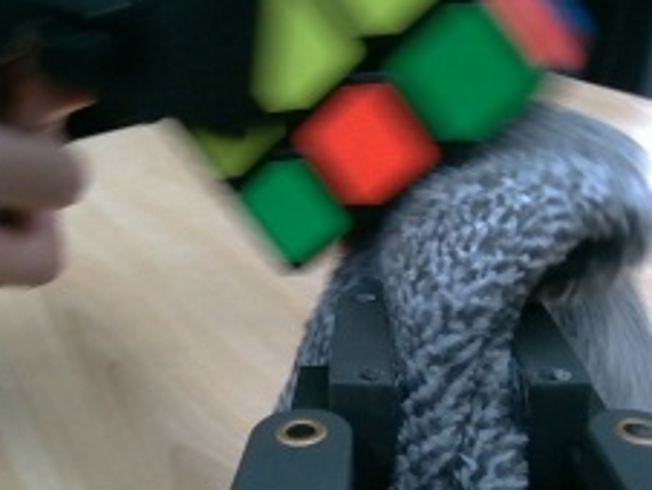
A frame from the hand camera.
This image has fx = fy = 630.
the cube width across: 1.6 cm
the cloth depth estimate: 7.9 cm
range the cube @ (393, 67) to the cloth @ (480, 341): 4.1 cm
